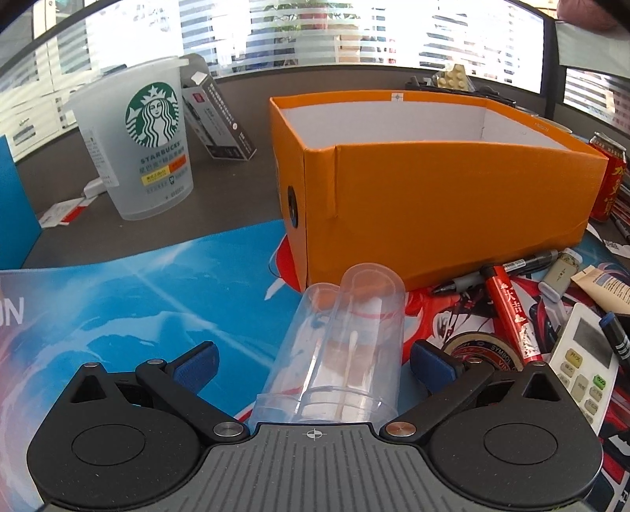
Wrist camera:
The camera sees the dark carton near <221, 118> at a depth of 32.9 cm.
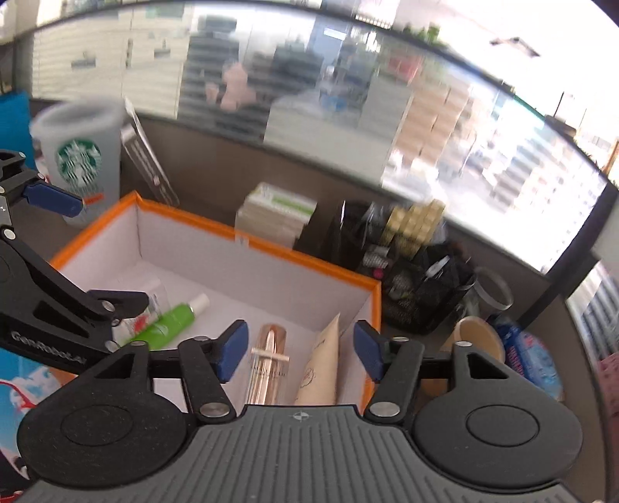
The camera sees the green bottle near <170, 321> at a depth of 27.5 cm.
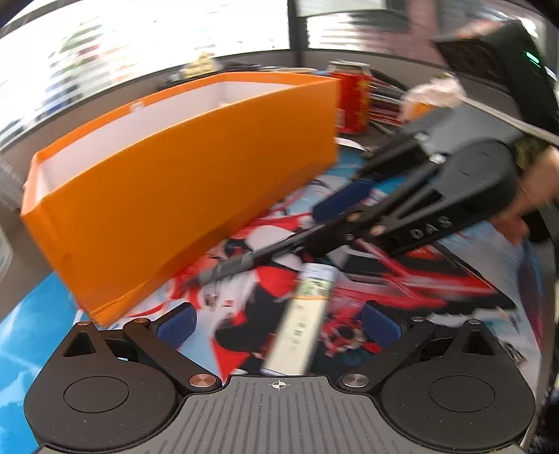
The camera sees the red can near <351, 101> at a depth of 32.8 cm.
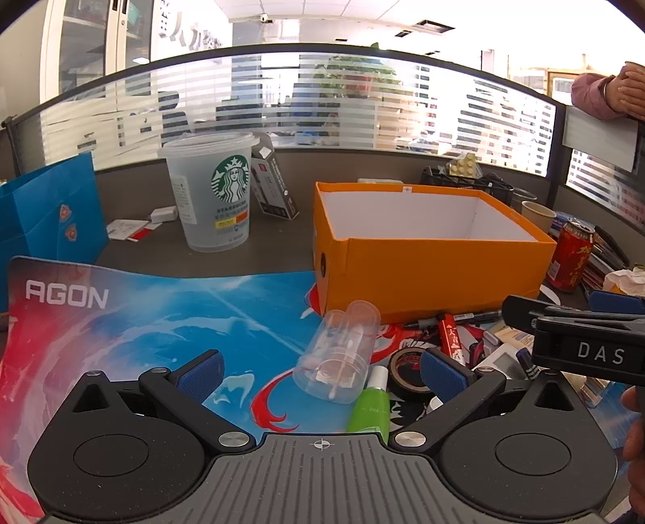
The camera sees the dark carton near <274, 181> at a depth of 49.2 cm.
